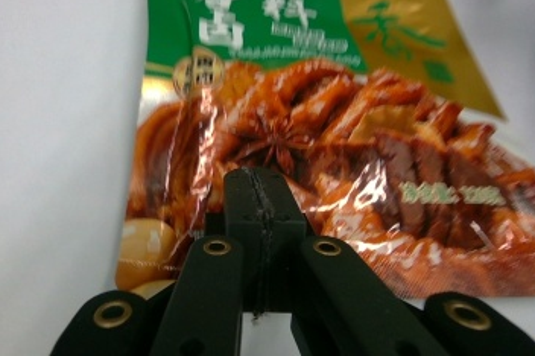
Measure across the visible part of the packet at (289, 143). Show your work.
True size ≈ 15.1 cm
Endpoints: (136, 143), (502, 143)
Apparent size = 502 - 136 = 366 px
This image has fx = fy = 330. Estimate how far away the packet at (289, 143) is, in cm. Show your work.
Depth = focal length · true size / apparent size = 330 · 15.1 / 366 = 13.6 cm
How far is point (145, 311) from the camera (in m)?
0.06
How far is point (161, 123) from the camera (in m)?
0.13
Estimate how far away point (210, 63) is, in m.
0.15
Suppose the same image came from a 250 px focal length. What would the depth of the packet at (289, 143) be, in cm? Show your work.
Depth = focal length · true size / apparent size = 250 · 15.1 / 366 = 10.3 cm
